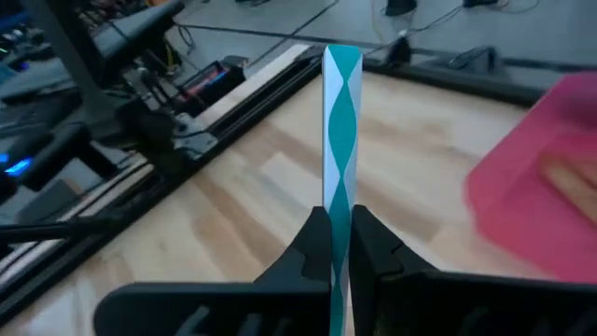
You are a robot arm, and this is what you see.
Q: What's the distance to the slim light-blue-handled utensil located at (340,140) from the camera position? Round it. Tell me briefly.
A: 0.10 metres from the camera.
Q: Distance from camera: which is greater, the surface at (343,56) or the surface at (213,161)? Tell me briefly.
A: The surface at (213,161), I'd say.
Q: What's the distance to the surface at (132,240) from the camera position? Round it. Answer in a sentence.
A: It's 0.48 metres away.
Q: Give me the range from the camera to the surface at (279,225). Round it. Tell me briefly.
A: About 0.39 metres from the camera.
